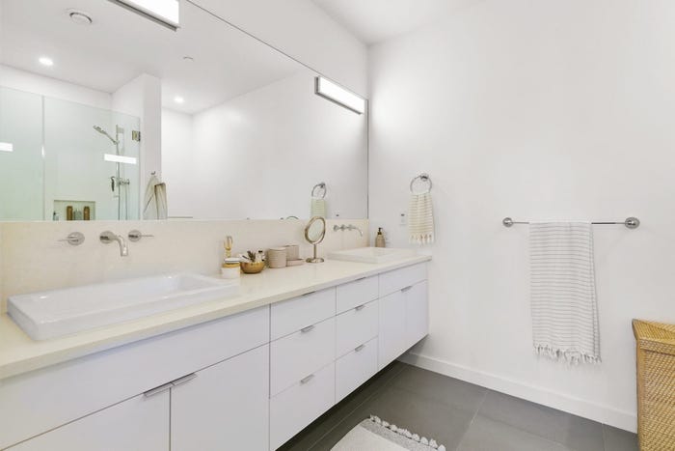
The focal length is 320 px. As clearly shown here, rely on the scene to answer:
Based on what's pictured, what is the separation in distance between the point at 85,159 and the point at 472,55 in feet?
7.70

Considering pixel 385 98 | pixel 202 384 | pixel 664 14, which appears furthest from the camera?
pixel 385 98

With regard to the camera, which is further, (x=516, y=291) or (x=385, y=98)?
(x=385, y=98)

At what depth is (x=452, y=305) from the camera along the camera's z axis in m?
2.34

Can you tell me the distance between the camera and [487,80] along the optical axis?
7.13 feet

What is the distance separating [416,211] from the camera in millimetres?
2395

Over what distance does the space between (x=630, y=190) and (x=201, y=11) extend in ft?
7.97

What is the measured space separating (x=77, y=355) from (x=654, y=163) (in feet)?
8.32

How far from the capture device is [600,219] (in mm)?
1804

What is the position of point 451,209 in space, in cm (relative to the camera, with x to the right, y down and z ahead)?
(83, -12, 232)

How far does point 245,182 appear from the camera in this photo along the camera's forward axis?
1837 millimetres

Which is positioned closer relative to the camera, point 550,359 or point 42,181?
point 42,181

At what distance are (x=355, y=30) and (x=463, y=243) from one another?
6.05 feet

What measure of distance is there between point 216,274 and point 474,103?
6.58ft

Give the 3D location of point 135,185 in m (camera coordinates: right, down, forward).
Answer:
(-0.86, -0.17, 1.36)

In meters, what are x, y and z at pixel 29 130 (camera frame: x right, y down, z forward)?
(-1.05, -0.32, 1.09)

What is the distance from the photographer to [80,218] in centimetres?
121

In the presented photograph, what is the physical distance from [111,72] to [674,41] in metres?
2.67

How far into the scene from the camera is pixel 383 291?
1924 mm

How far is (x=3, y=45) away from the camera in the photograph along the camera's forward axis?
106 centimetres

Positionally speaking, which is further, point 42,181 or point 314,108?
point 314,108

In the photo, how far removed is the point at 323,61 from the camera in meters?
2.31

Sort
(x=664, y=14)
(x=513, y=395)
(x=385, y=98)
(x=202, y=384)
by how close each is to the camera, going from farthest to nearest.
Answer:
(x=385, y=98)
(x=513, y=395)
(x=664, y=14)
(x=202, y=384)
